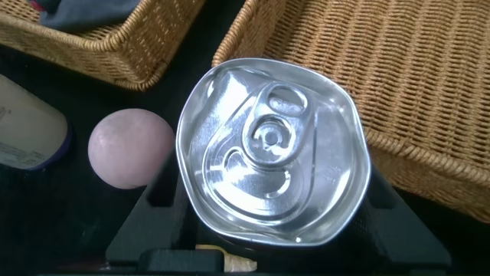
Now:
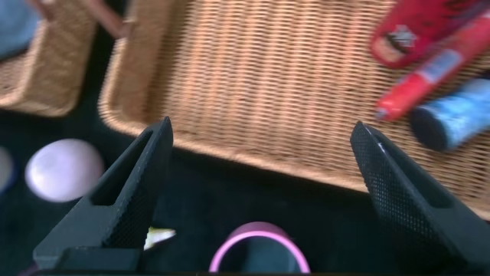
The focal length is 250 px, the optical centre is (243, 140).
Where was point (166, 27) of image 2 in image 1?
[281, 14]
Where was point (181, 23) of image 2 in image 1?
[298, 13]
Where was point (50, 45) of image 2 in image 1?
[161, 2]
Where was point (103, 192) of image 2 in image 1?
on the gripper
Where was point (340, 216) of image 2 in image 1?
out of view
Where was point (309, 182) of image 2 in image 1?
[473, 226]
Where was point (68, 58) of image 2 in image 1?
[168, 27]
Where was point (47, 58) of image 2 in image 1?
[152, 15]
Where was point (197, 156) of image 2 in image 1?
hidden
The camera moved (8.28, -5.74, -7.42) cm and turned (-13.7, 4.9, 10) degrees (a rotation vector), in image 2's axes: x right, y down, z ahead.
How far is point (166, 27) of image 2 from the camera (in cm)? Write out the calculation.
In image 1: (281, 14)
Lens distortion: small
Corrected for the turn = (281, 14) rotated by (13.7, -4.9, -10) degrees = (232, -76)
Shift in y = -76 − 27 = -103 px
Pixels from centre = -76 − 140 = -216 px
Depth = (focal length × move down − pixels from centre × move ahead) / shift = (250 × (-5.74) − (-216) × (-7.42)) / (-103) = (-1435 − 1602.72) / (-103) = -3037.72 / (-103) = 29.5 cm
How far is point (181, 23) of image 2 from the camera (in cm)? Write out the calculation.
In image 1: (298, 13)
Lens distortion: small
Corrected for the turn = (298, 13) rotated by (13.7, -4.9, -10) degrees = (251, -79)
Shift in y = -79 − 23 = -102 px
Pixels from centre = -79 − 140 = -219 px
Depth = (focal length × move down − pixels from centre × move ahead) / shift = (250 × (-5.74) − (-219) × (-7.42)) / (-102) = (-1435 − 1624.98) / (-102) = -3059.98 / (-102) = 30.0 cm
